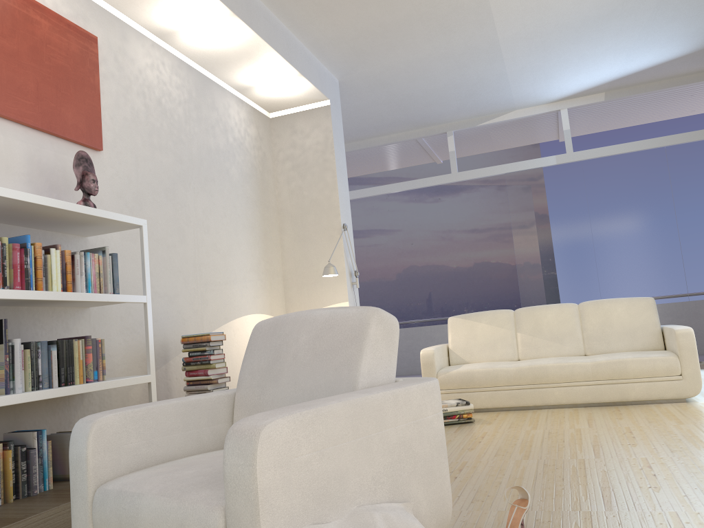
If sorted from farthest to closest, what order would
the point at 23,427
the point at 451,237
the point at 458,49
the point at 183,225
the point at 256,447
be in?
the point at 451,237 > the point at 458,49 > the point at 183,225 > the point at 23,427 > the point at 256,447

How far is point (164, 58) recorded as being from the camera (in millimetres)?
4909

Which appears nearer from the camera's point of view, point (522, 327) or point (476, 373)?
point (476, 373)

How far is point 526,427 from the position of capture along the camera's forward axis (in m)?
4.22

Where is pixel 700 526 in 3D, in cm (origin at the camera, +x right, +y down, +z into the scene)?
(118, 89, 206)

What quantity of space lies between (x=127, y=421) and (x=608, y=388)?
398cm

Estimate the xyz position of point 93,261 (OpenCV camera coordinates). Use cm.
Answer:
(-141, -1, 332)

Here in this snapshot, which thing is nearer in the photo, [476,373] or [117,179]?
[117,179]

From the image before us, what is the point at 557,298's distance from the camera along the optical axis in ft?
26.3

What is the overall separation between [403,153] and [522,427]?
6119 mm

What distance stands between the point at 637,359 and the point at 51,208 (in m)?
4.24

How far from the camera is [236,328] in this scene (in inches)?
214

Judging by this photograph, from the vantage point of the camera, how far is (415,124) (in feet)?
28.1

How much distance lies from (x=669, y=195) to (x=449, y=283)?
21.8ft

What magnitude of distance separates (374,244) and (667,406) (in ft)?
30.1

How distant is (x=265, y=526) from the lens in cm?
140

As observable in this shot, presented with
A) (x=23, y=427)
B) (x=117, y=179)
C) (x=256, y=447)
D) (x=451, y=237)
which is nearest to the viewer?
(x=256, y=447)

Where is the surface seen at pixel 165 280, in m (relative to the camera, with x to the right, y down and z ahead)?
(-1.39, 0.13, 4.55)

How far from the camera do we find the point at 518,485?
2.79m

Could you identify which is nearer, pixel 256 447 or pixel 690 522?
pixel 256 447

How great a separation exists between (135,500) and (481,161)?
14.4 m

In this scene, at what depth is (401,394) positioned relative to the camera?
6.19 ft

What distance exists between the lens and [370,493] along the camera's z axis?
1698 millimetres
